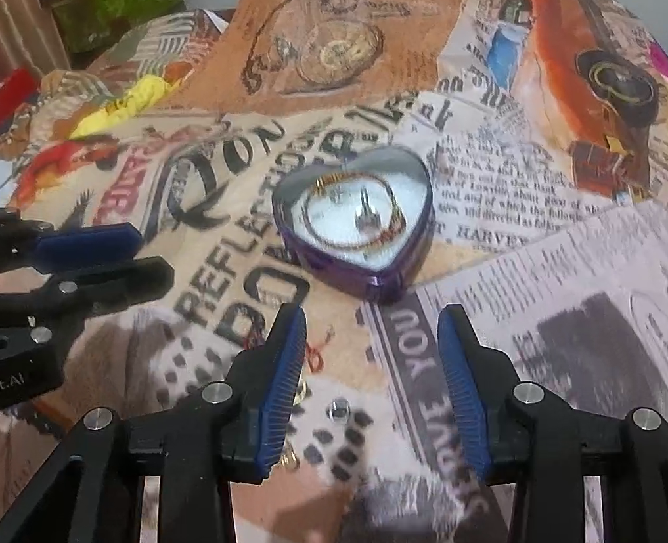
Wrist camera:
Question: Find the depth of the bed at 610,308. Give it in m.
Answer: The bed at 610,308 sits about 0.204 meters away.

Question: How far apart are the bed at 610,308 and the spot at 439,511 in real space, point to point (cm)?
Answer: Straight line: 15.3 centimeters.

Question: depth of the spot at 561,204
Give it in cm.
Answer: 25.5 centimeters.

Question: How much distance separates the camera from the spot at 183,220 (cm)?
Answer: Estimated at 29.0 centimeters.

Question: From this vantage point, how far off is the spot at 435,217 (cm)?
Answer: 27.0 centimeters from the camera.

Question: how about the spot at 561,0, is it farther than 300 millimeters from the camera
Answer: yes

